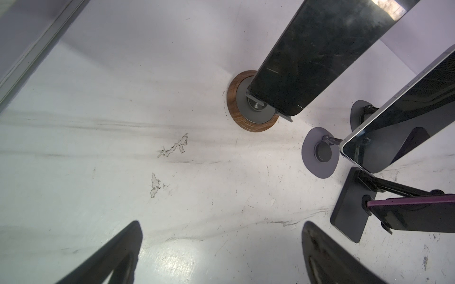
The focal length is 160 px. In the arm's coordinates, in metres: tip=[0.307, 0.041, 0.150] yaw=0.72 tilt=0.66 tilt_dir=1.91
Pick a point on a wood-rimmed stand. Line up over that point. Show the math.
Wood-rimmed stand: pixel (234, 108)
Where the gripper would land: (194, 193)
Error right in the image ≈ 0.056 m
Error up in the image ≈ 0.115 m
Image right, in the arm's axes = (cos(yaw), sin(yaw)) = (cos(0.72), sin(0.72)) = (0.752, 0.659)
Image up, in the arm's axes = (-sin(yaw), cos(yaw)) = (-0.659, 0.752)
Move = error right · image right + error up · image up = 0.056 · (0.752, 0.659) + 0.115 · (-0.659, 0.752) = (-0.034, 0.123) m
Goal = tip + move = (0.307, 0.041) + (-0.034, 0.123) = (0.273, 0.164) m
Distance to move = √((-0.034)² + 0.123²) = 0.128 m
Lined up to begin with (within 0.02 m)? 0.128 ≥ 0.02, so no
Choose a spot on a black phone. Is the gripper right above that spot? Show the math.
Black phone: pixel (320, 49)
Where the gripper would land: (194, 193)
Error right in the image ≈ 0.097 m
Error up in the image ≈ 0.135 m
Image right, in the arm's axes = (cos(yaw), sin(yaw)) = (cos(0.72), sin(0.72)) = (0.752, 0.659)
Image up, in the arm's axes = (-sin(yaw), cos(yaw)) = (-0.659, 0.752)
Move = error right · image right + error up · image up = 0.097 · (0.752, 0.659) + 0.135 · (-0.659, 0.752) = (-0.016, 0.165) m
Goal = tip + move = (0.307, 0.041) + (-0.016, 0.165) = (0.291, 0.206) m
Distance to move = √((-0.016)² + 0.165²) = 0.166 m
Lined up (within 0.02 m)? 0.166 ≥ 0.02, so no
